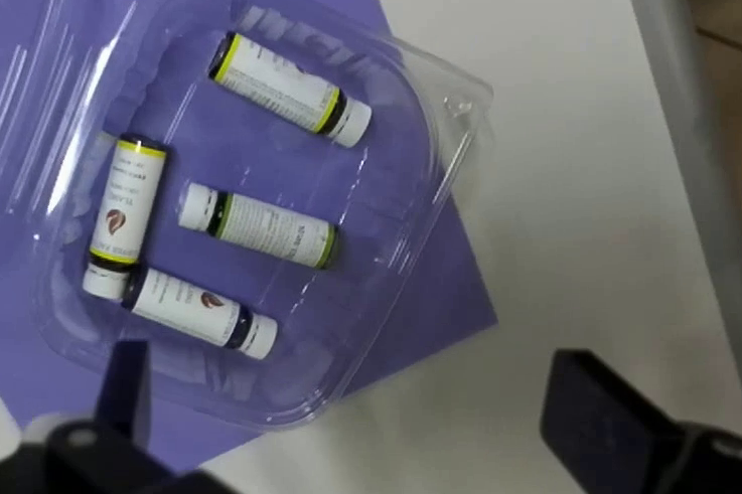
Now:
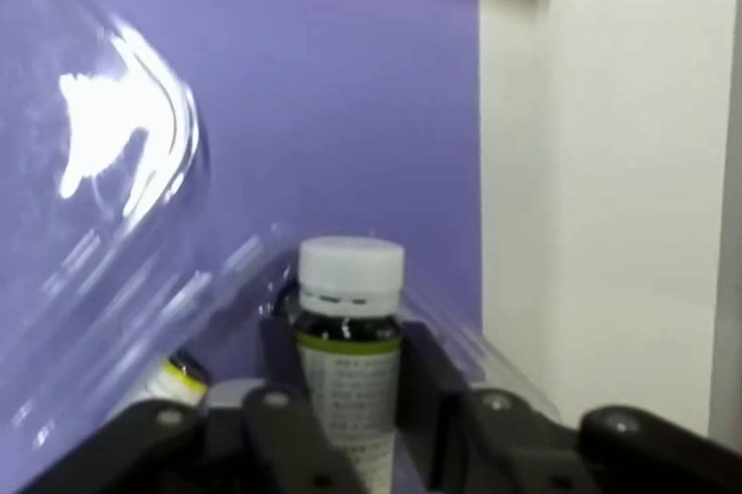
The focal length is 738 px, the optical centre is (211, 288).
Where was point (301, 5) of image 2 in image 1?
out of view
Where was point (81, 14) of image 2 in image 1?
out of view
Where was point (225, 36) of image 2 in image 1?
out of view
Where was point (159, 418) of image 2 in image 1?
on the gripper
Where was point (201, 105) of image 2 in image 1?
out of view
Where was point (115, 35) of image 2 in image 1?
out of view
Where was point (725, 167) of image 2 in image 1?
out of view
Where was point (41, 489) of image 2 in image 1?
on the gripper
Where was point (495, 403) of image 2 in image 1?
on the gripper
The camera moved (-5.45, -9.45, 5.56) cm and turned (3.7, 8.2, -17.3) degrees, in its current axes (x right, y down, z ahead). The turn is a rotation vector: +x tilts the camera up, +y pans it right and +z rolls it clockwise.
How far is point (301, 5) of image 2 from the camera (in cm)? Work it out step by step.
In image 1: out of view, so can't triangulate
Depth by eye ≈ 28.4 cm
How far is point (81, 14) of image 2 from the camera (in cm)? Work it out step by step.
In image 1: out of view, so can't triangulate
Depth by eye ≈ 27.2 cm
